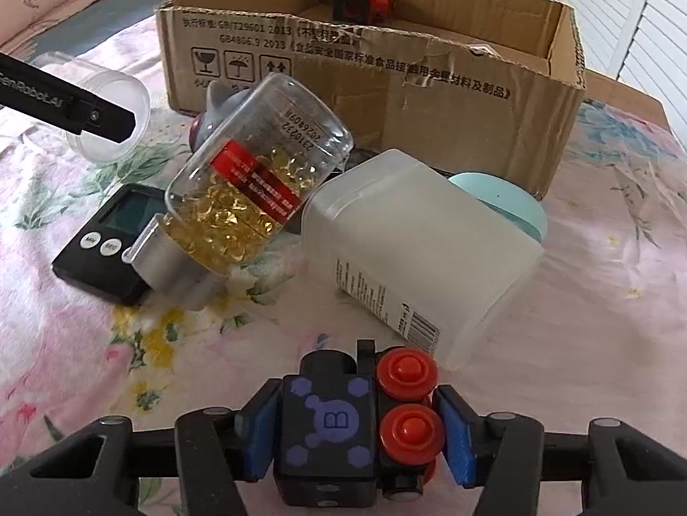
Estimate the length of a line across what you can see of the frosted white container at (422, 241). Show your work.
Physical size ~ 6.4 cm
Edges: (369, 311), (457, 186)
Apparent size = sqrt((457 - 369)**2 + (311 - 186)**2) = 153 px
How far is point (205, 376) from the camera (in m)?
0.172
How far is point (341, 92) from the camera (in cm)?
24.4
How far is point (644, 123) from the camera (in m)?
0.362
